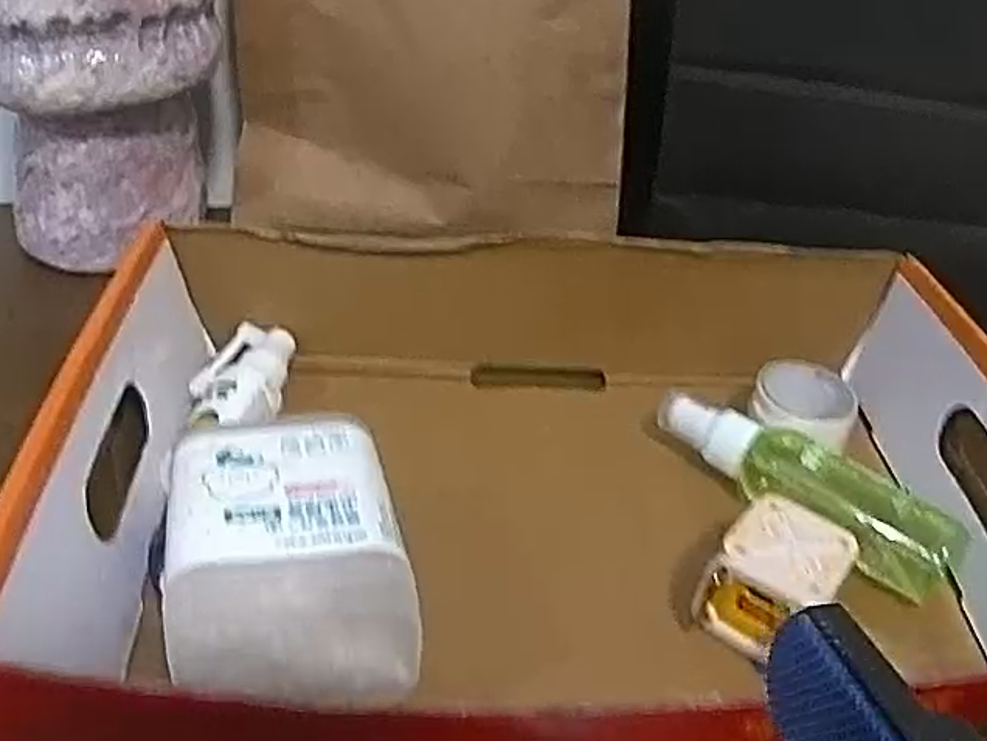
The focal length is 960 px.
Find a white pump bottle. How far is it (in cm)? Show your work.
Location: (284, 549)
Edges: (169, 504), (398, 523)
Span in the image = √((398 − 169)² + (523 − 504)²) = 230 px
Real span ≈ 6.1 cm
Distance = focal length × real span / span in the image = 960 × 6.1 / 230 = 25.5 cm
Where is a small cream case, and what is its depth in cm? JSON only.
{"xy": [781, 564], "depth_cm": 26.3}
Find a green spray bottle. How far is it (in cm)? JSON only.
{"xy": [835, 487], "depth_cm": 29.9}
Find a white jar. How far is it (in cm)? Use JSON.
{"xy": [804, 401], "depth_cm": 35.4}
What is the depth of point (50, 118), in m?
0.44
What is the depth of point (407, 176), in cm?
48.0
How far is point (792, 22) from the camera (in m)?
0.39
